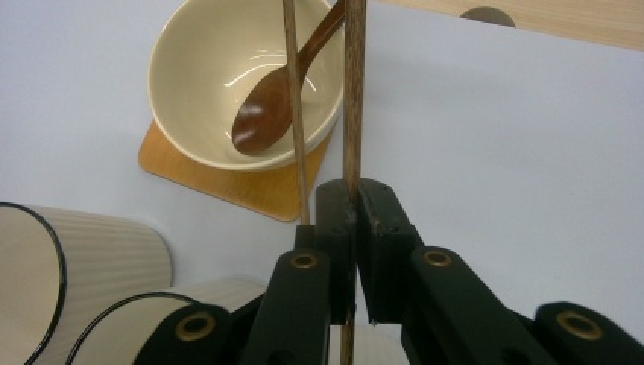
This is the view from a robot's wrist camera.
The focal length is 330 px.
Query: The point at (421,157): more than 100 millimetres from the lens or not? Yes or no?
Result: Yes.
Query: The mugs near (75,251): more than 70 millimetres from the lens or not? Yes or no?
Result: Yes.
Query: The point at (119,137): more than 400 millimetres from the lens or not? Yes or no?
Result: No.
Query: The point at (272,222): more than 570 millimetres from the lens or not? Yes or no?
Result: No.
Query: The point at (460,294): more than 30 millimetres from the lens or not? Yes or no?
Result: Yes.
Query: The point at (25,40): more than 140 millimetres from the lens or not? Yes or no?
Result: Yes.
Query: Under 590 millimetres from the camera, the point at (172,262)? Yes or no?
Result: Yes.
